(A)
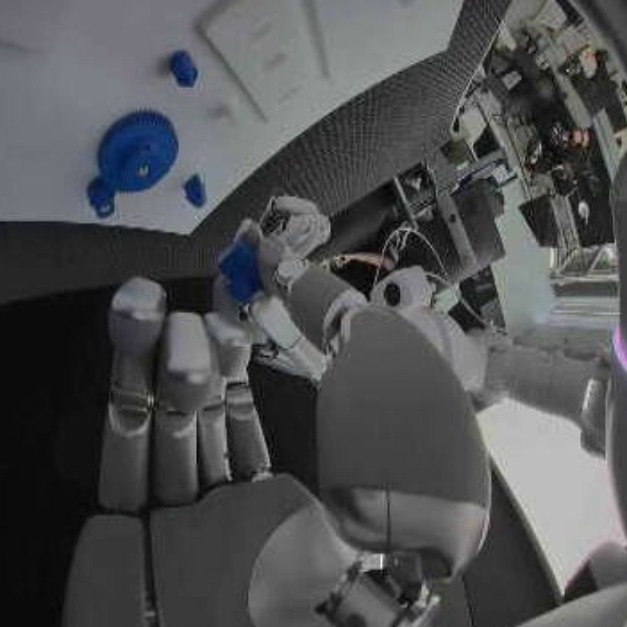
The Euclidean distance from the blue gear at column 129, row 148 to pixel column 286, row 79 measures 13 cm.
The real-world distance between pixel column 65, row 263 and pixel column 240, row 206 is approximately 24 cm.
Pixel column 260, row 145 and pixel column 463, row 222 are 140 cm apart.
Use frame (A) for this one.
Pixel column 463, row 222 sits 125 cm from the camera.
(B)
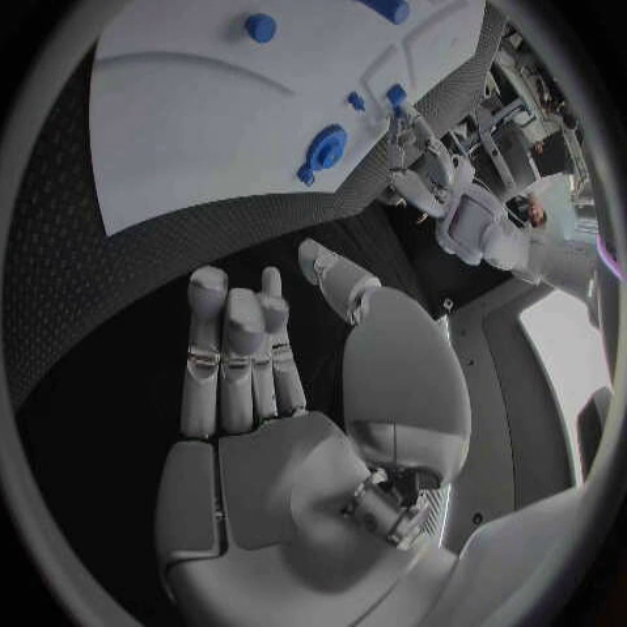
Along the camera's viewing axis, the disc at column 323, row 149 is 18 cm out.
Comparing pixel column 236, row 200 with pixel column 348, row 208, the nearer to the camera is pixel column 236, row 200.
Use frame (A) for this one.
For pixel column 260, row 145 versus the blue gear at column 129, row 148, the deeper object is pixel column 260, row 145.
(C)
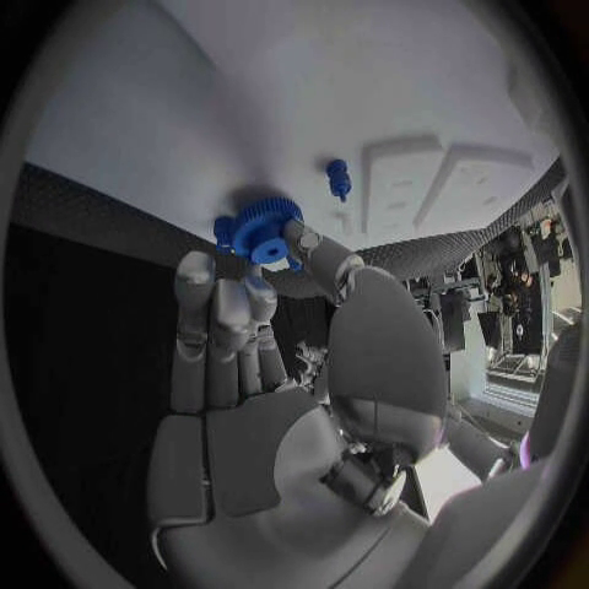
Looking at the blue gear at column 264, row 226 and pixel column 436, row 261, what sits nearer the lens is the blue gear at column 264, row 226.
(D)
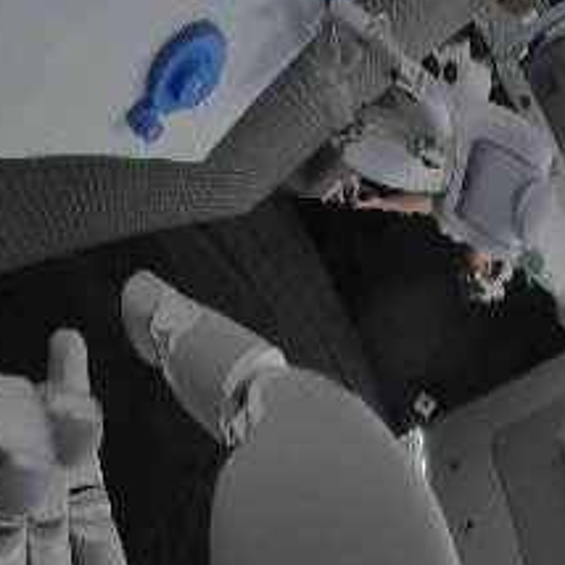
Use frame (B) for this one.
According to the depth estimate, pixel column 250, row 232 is 27 cm from the camera.
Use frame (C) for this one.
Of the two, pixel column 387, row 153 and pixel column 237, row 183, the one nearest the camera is pixel column 387, row 153.
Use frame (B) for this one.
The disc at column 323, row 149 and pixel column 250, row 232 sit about 15 cm from each other.
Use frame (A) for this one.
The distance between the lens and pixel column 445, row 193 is 123 cm.
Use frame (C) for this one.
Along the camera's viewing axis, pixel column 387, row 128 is 6 cm out.
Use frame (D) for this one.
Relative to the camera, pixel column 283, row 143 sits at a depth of 60 cm.
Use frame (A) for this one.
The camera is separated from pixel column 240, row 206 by 34 cm.
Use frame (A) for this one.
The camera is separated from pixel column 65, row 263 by 16 cm.
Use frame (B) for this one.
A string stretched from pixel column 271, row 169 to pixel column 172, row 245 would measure 13 cm.
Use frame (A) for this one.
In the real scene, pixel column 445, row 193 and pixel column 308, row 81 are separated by 135 cm, point to point.
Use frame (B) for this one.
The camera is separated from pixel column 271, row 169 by 17 cm.
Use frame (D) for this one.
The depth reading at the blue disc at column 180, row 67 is 22 cm.
